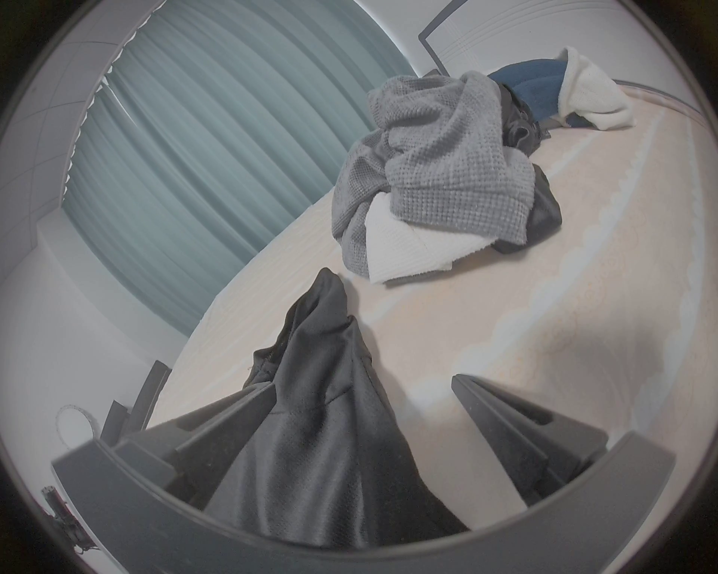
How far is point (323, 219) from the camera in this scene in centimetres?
50.5

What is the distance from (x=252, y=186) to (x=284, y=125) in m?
0.456

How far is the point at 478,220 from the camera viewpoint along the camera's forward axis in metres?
0.088

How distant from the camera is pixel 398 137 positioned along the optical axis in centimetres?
12.8

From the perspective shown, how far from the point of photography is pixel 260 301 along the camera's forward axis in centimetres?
37.3

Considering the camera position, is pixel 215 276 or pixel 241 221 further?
pixel 215 276

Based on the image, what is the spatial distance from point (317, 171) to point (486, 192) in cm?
133.2

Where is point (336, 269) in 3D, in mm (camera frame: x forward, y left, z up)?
(245, 28, 22)

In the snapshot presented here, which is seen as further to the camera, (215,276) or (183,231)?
(215,276)

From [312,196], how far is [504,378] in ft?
4.608

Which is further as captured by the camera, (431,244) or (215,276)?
(215,276)

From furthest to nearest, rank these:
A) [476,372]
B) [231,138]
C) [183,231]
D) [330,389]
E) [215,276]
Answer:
[215,276] → [183,231] → [231,138] → [330,389] → [476,372]

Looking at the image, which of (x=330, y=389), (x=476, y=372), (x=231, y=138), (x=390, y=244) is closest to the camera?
(x=476, y=372)

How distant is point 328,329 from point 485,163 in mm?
141

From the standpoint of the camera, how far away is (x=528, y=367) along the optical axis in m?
0.066

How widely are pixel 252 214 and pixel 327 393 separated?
148.8cm

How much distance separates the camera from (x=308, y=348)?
129 mm

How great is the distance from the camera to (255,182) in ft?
3.712

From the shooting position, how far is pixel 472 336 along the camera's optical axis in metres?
0.094

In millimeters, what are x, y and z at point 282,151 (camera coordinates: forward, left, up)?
(1043, 485, 871)

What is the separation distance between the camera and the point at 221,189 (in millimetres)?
1107

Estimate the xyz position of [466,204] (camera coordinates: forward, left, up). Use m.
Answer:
(0.088, -0.056, 0.043)

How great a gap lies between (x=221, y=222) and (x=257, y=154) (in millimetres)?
577
